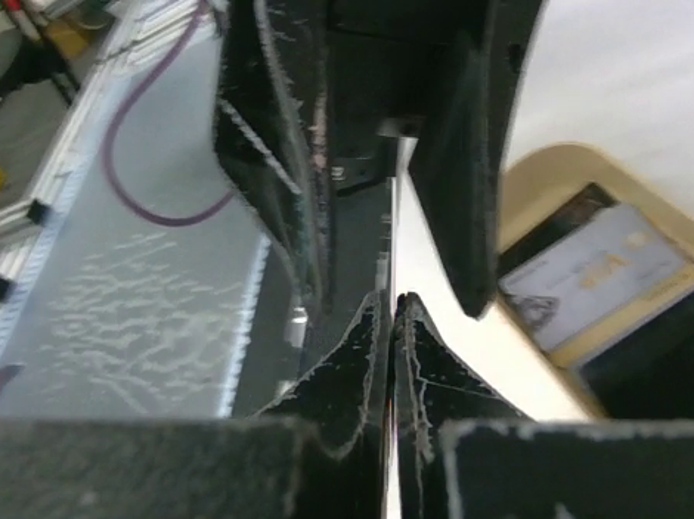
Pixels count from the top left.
End to end, the pale VIP card spans about 8.7 centimeters.
The tan tray seen at (561,167) and the pale VIP card seen at (609,263) are 6.7 centimeters apart.
